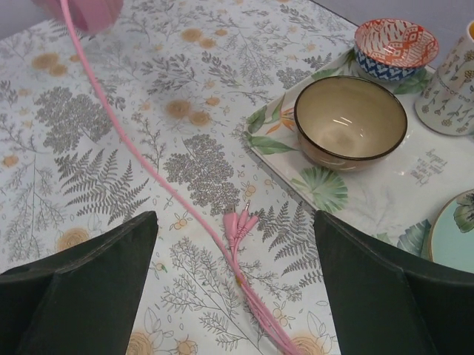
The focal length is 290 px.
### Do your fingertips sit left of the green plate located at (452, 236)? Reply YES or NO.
YES

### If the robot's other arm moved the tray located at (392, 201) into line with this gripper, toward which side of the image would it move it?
Left

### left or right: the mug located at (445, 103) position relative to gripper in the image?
Right

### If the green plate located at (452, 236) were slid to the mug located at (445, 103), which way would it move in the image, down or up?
Up

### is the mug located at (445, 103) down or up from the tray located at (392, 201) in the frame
Up

